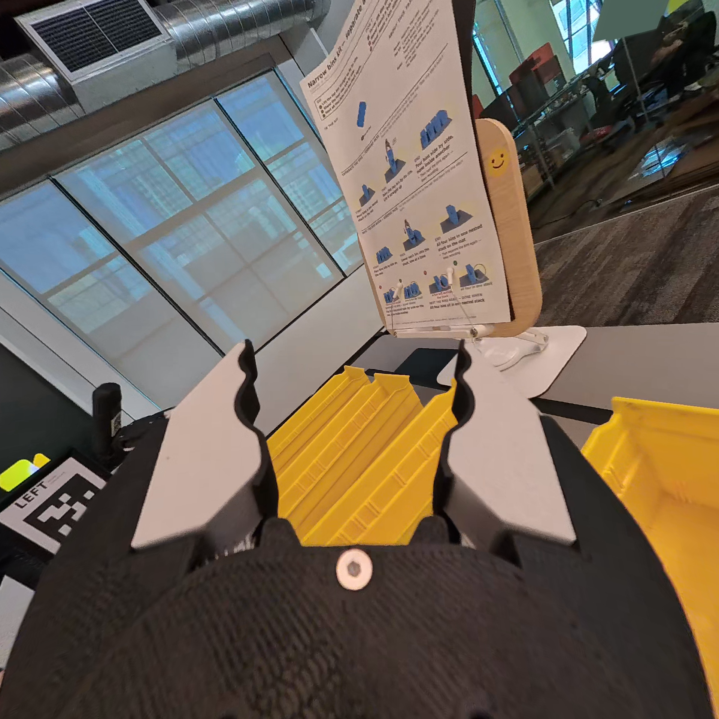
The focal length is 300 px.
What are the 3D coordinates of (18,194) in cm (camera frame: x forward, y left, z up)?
(227.8, 257.4, 124.8)

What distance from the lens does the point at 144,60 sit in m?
1.871

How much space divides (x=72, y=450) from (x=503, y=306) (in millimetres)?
1175

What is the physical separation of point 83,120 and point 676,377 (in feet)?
11.863

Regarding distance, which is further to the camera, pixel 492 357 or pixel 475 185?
pixel 492 357

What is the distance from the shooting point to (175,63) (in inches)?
80.94

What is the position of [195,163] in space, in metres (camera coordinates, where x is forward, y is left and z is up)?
(2.779, 1.513, 1.806)

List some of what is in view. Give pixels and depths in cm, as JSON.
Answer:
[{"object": "ribbed silver ventilation duct", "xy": [233, 19], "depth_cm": 214.6}, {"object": "white louvred grille", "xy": [93, 35], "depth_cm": 171.9}]

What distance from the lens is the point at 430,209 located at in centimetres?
39.5

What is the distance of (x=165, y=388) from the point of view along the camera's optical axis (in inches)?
107.89

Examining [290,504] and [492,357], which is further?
[492,357]

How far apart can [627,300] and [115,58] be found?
3.146m

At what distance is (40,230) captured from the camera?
2.337 meters

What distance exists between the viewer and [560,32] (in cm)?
426.2

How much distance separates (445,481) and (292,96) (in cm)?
415.9

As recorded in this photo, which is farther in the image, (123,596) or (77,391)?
(77,391)

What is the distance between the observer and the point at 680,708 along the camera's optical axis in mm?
40

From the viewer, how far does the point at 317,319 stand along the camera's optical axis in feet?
10.729
